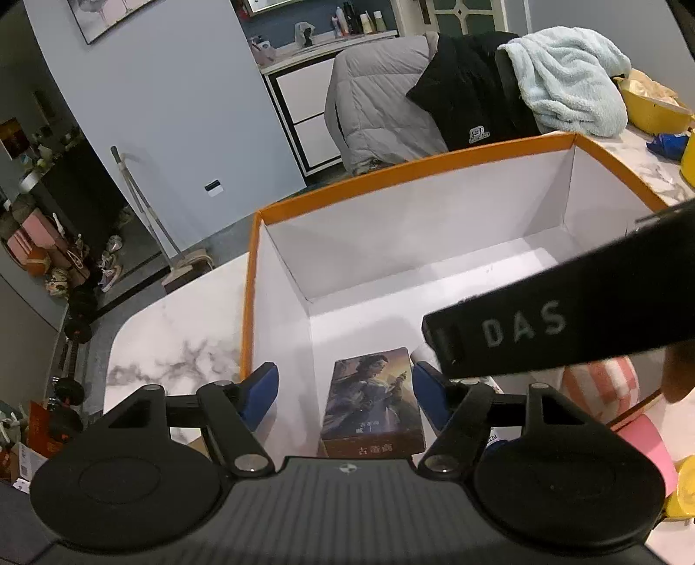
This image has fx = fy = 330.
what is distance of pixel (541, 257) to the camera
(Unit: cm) Relative to the camera, pixel (541, 257) sits at a depth of 25.0 centimeters.
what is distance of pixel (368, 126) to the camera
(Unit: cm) Relative to the camera, pixel (368, 126) sits at a depth of 63.9 centimeters.
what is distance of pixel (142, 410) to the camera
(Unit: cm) Relative to the camera, pixel (142, 410) sits at a depth of 7.5 centimeters.
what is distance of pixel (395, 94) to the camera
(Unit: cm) Relative to the camera, pixel (395, 94) sits at a depth of 59.1 centimeters.
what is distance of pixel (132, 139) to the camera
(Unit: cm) Relative to the camera, pixel (132, 139) sits at a depth of 106.1 centimeters.
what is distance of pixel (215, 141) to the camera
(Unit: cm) Relative to the camera, pixel (215, 141) sits at a depth of 126.3 centimeters.
